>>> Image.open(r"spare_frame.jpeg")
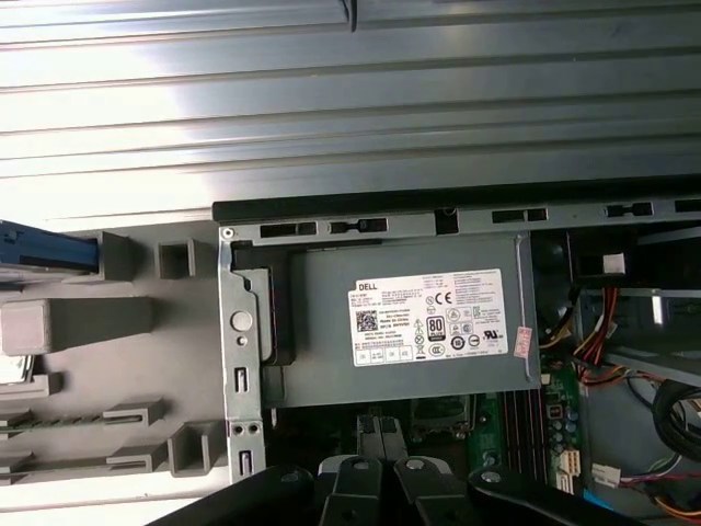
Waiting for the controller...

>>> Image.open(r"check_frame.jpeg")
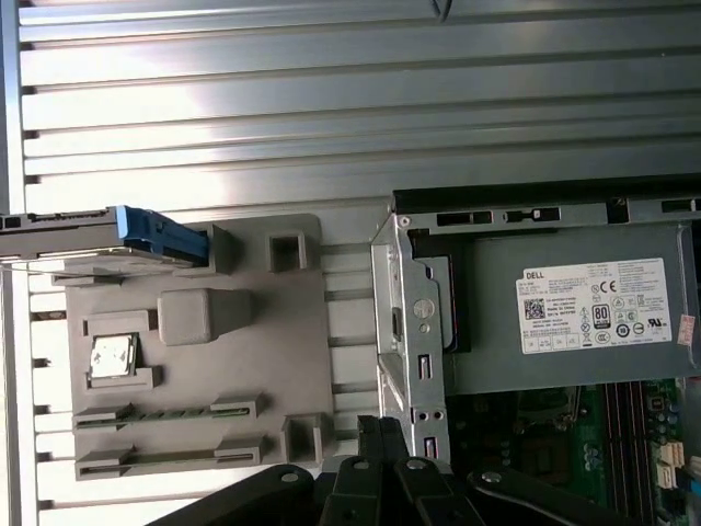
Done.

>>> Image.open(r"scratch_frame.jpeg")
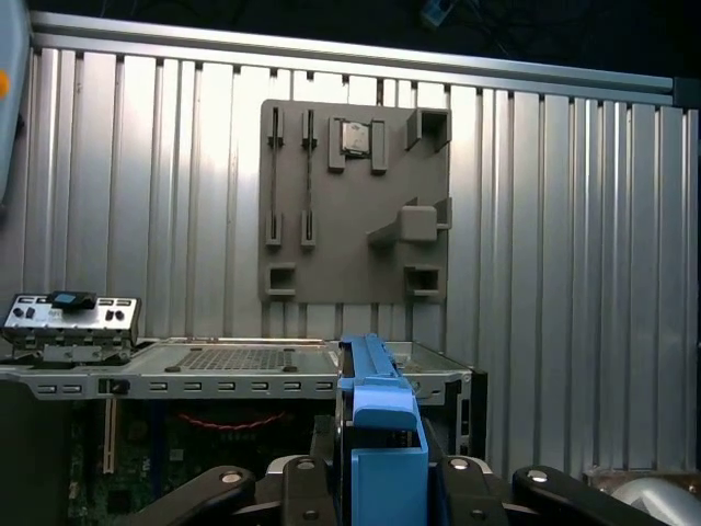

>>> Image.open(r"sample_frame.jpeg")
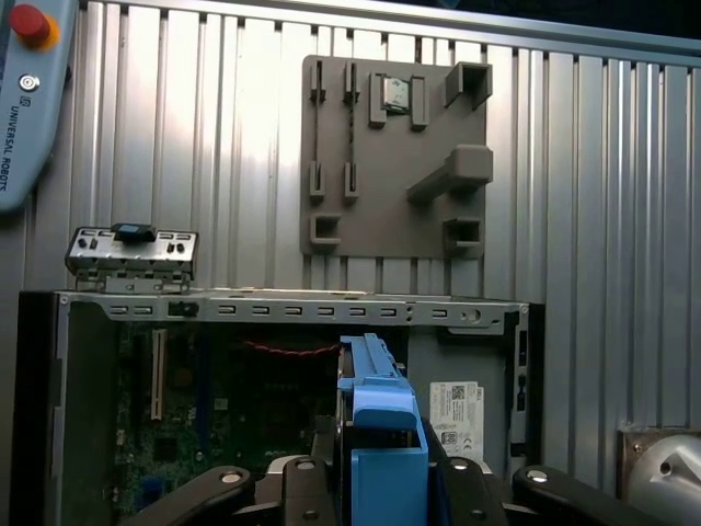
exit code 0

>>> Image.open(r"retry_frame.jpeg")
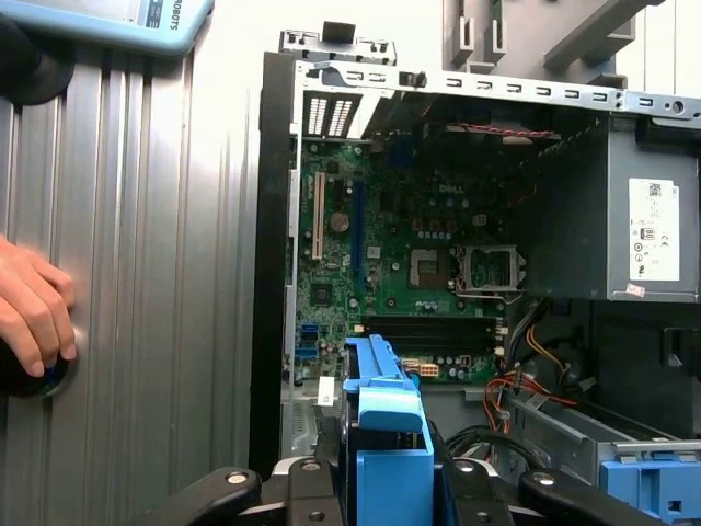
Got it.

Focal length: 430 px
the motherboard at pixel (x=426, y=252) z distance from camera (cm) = 44.6
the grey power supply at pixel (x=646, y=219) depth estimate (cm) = 32.8
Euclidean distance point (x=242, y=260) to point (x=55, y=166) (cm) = 20.4
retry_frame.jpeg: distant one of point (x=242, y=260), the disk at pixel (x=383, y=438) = point (x=242, y=260)
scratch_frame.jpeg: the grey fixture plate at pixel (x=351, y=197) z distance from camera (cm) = 47.3
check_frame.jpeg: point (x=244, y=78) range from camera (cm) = 38.1
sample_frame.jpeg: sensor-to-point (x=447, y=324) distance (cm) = 31.0
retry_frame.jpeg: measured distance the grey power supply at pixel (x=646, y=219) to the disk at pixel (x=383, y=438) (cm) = 31.1
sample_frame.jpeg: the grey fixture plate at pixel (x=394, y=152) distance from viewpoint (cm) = 47.8
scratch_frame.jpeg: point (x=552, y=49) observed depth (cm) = 142.5
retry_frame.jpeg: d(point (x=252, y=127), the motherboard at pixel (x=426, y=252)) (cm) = 22.1
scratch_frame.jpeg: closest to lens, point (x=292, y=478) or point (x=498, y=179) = point (x=292, y=478)
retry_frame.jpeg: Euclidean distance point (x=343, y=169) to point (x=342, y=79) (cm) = 15.2
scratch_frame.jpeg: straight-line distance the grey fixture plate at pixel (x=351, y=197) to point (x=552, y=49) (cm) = 133.4
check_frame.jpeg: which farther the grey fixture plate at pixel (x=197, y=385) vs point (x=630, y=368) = grey fixture plate at pixel (x=197, y=385)
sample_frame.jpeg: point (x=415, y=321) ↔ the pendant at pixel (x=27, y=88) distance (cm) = 41.4
